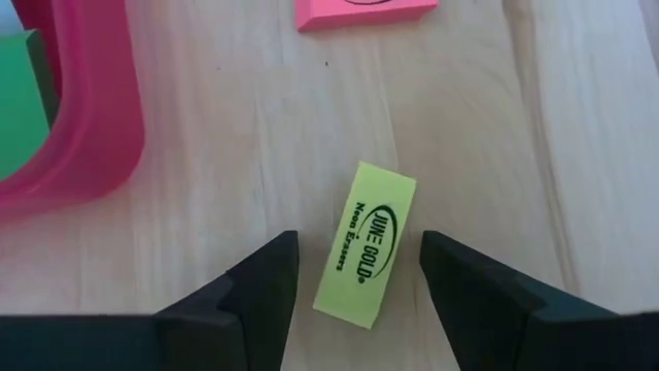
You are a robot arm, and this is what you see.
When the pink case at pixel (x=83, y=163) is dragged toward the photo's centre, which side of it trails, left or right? left
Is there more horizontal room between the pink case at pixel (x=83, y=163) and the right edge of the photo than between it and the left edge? yes
